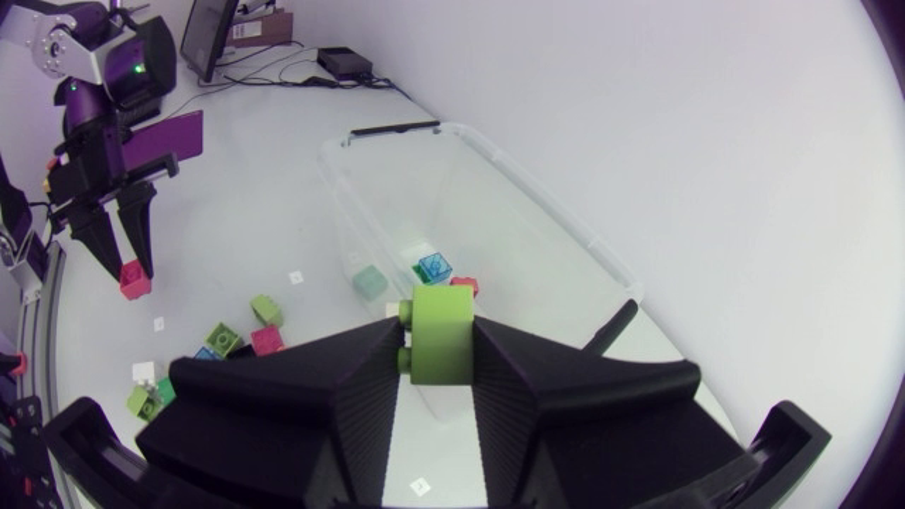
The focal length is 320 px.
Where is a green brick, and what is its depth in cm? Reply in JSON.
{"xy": [440, 337], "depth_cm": 9.3}
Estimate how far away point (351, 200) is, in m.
0.23
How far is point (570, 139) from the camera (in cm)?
53.4
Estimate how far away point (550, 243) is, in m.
0.31
